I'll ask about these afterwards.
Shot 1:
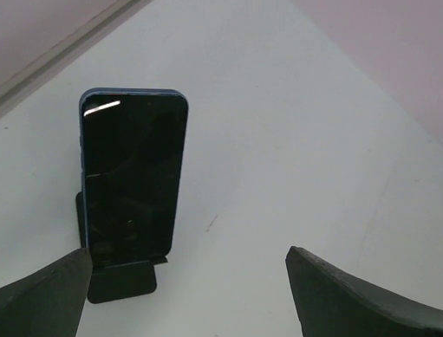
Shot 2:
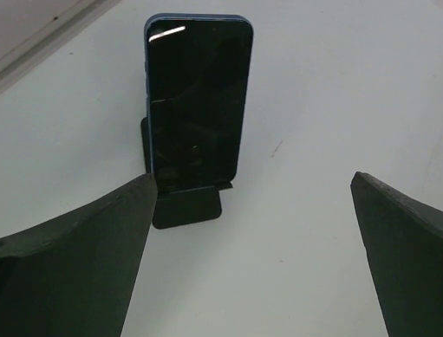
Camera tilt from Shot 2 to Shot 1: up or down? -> up
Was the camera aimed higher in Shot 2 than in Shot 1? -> no
